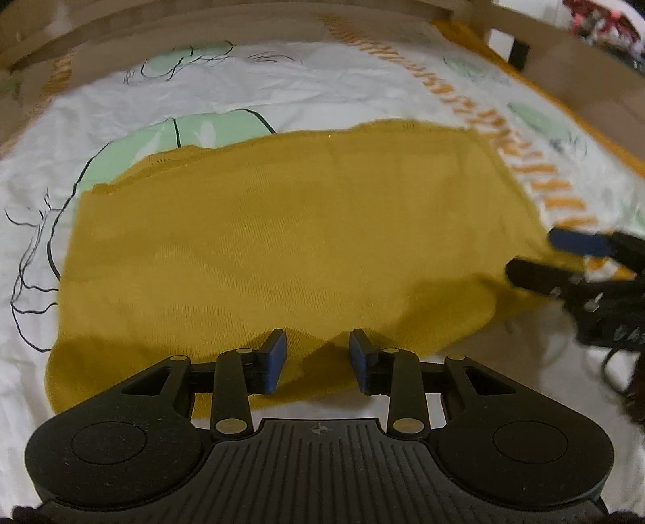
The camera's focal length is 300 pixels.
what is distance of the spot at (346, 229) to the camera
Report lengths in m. The spot at (346, 229) sits about 0.187 meters away.
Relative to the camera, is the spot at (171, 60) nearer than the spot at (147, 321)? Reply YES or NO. NO
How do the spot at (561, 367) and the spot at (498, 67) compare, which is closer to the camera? The spot at (561, 367), I think.
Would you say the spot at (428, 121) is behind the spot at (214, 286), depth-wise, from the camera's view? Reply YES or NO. YES
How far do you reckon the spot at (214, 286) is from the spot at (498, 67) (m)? Somewhere around 0.866 meters.
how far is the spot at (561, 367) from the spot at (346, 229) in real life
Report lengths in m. Estimated: 0.173 meters.
